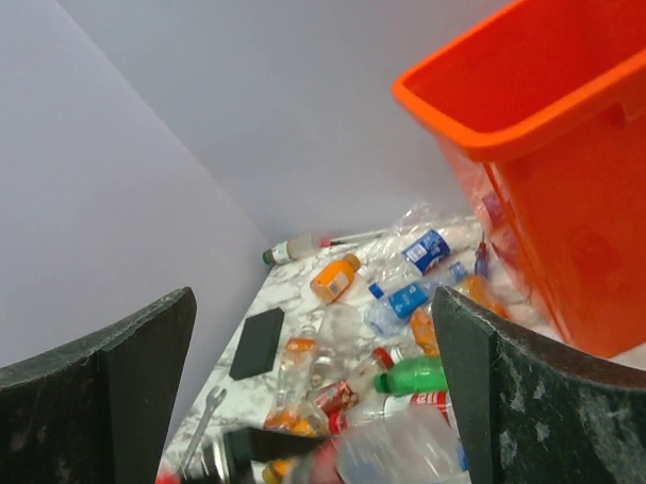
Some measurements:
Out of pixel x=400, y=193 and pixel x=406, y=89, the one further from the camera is pixel x=400, y=193.
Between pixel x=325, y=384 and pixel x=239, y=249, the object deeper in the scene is pixel x=239, y=249.
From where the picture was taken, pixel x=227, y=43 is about 81 centimetres away.
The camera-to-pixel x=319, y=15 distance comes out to 70 centimetres.
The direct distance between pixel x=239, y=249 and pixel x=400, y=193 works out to 48 centimetres.
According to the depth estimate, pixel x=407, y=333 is 74 centimetres from the camera.
